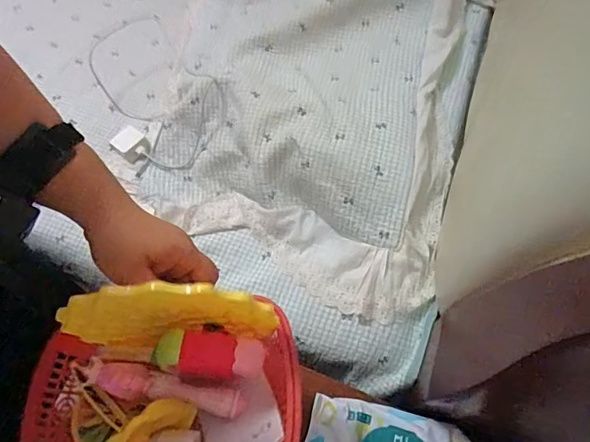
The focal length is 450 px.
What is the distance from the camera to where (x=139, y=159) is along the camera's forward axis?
747 millimetres

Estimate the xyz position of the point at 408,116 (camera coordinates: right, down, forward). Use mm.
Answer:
(171, -158, 660)

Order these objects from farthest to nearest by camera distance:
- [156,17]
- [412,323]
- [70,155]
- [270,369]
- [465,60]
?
[156,17]
[465,60]
[412,323]
[270,369]
[70,155]

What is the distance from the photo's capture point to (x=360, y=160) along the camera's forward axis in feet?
2.017

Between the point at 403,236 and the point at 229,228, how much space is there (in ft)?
0.873

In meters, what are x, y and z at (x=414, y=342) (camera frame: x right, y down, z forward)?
(0.160, 0.162, 0.613)

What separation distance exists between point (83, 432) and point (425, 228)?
0.463 metres

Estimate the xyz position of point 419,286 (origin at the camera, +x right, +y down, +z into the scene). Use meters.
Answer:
(0.170, 0.089, 0.620)

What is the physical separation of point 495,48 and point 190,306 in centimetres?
78.0

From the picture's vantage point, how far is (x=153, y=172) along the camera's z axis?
735mm

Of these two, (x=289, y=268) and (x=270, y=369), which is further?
(x=289, y=268)

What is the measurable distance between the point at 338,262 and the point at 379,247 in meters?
0.062

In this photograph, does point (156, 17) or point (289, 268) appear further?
point (156, 17)

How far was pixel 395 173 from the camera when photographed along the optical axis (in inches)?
24.31

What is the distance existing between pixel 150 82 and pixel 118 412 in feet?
2.119

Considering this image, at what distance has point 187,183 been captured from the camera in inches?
28.73

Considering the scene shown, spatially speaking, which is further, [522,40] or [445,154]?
[522,40]

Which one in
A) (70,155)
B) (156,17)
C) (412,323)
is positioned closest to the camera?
(70,155)

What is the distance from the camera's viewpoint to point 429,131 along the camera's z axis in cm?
67.7

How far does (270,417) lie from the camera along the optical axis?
1.240 ft

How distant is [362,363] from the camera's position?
0.618m

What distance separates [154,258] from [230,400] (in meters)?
0.133

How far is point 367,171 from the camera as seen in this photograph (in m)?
0.612
